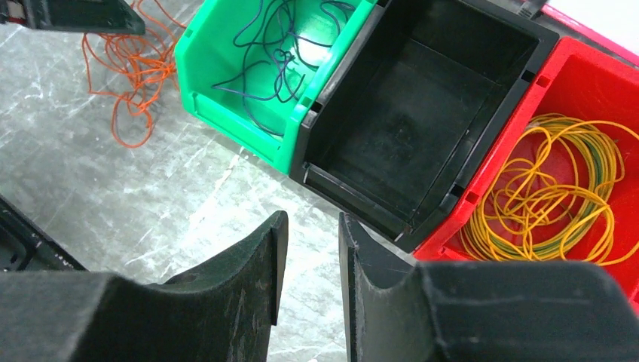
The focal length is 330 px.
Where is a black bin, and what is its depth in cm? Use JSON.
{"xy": [414, 107], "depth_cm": 29.9}
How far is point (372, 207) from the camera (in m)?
0.256
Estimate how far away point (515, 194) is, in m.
0.253
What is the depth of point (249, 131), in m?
0.278
